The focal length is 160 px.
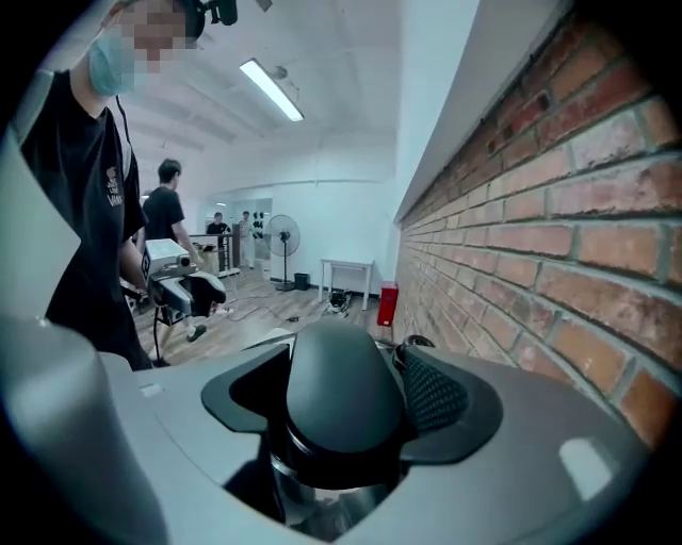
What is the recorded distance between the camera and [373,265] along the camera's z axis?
9.092 feet

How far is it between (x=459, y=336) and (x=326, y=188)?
9.907 feet

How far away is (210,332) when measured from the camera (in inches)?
57.69

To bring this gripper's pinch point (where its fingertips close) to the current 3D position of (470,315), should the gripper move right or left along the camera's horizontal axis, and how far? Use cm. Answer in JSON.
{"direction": "right", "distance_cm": 33.8}

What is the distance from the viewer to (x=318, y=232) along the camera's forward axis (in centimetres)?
296.9

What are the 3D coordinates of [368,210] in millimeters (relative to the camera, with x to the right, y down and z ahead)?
(439, -1029, 2654)

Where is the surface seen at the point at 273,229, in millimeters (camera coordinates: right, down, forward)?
(-1401, -816, 3039)

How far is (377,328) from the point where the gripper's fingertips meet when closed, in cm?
204.1

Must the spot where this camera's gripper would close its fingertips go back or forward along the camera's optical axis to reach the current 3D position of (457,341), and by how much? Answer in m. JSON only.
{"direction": "forward", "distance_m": 0.273}

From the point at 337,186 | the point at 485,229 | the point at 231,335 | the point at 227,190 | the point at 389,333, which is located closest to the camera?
the point at 485,229

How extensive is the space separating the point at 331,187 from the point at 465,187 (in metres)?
2.716

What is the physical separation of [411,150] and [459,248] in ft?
2.009

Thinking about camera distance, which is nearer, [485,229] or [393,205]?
[485,229]

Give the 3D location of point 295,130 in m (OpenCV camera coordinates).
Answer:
(-0.960, -2.851, 2.595)

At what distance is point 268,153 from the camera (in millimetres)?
2939

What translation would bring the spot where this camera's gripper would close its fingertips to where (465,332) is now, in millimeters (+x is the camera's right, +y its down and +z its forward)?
(333, 115, 245)

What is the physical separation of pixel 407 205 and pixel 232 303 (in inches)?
106.13

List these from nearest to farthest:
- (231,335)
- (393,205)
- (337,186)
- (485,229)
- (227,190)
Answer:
(485,229) < (231,335) < (393,205) < (337,186) < (227,190)

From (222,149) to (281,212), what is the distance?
289.3 centimetres

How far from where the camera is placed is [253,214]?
3.658 metres

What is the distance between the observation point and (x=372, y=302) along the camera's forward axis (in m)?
2.730

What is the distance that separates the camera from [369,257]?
277.2 centimetres

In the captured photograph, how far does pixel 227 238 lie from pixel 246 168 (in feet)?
5.773

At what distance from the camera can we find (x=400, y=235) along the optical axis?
2.467 metres

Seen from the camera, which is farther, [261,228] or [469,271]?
[261,228]

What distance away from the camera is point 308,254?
10.162 feet
